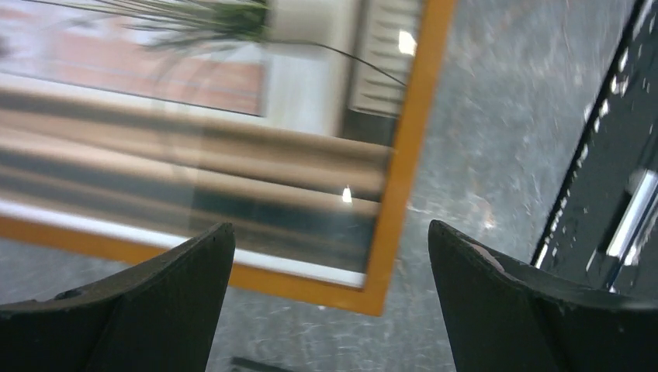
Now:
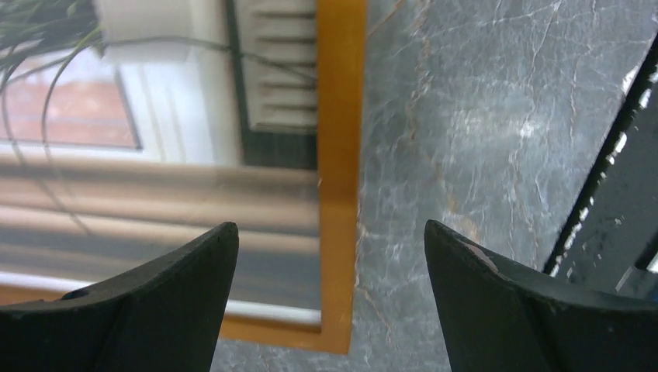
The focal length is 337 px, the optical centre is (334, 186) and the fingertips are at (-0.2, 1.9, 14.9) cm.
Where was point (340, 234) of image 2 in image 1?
[395, 207]
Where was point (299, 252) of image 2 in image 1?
[359, 215]
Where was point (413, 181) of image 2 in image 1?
[451, 167]
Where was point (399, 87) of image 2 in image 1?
[451, 98]
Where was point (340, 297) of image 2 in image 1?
[384, 263]
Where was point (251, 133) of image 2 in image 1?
[350, 113]
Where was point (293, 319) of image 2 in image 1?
[337, 281]
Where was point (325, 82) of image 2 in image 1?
[414, 84]
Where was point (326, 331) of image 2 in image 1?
[366, 292]
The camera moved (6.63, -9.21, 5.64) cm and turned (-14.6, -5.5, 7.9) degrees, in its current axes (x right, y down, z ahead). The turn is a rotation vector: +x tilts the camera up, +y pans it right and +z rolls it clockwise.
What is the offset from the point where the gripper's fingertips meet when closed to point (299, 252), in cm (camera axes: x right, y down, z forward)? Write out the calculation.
Match in image 1: (359, 215)
Lens distortion: small
With the camera's turn undone = (359, 215) rotated by (14.6, 5.5, -7.9) degrees = (390, 122)
Disparity in y = 122 − 252 = -130 px
Pixels from centre = 122 − 186 = -64 px
Depth = (focal length × move down − pixels from centre × move ahead) ÷ disparity = (337 × (-9.21) − (-64) × 5.64) ÷ (-130) = (-3103.77 − (-360.96)) ÷ (-130) = -2742.81 ÷ (-130) = 21.1 cm
Right of the camera = (x − centre x) × depth ÷ focal length = (299 − 334) × 21.1 ÷ 337 = -2.2 cm
Down from the camera = (y − centre y) × depth ÷ focal length = (252 − 186) × 21.1 ÷ 337 = 4.1 cm
From the fingertips = (right, down, depth) − fingertips = (-2.2, 4.1, 21.1) − (-0.2, 1.9, 14.9) = (-2.0, 2.2, 6.2) cm
Between the fingers? no
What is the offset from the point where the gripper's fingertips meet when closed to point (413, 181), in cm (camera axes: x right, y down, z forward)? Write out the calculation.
Match in image 1: (451, 167)
Lens distortion: small
With the camera's turn undone = (451, 167) rotated by (14.6, 5.5, -7.9) degrees = (486, 55)
Disparity in y = 55 − 181 = -126 px
Pixels from centre = 55 − 186 = -131 px
Depth = (focal length × move down − pixels from centre × move ahead) ÷ disparity = (337 × (-9.21) − (-131) × 5.64) ÷ (-126) = (-3103.77 − (-738.84)) ÷ (-126) = -2364.93 ÷ (-126) = 18.8 cm
Right of the camera = (x − centre x) × depth ÷ focal length = (413 − 334) × 18.8 ÷ 337 = 4.4 cm
Down from the camera = (y − centre y) × depth ÷ focal length = (181 − 186) × 18.8 ÷ 337 = -0.3 cm
From the fingertips = (right, down, depth) − fingertips = (4.4, -0.3, 18.8) − (-0.2, 1.9, 14.9) = (4.6, -2.2, 3.9) cm
Between the fingers? no
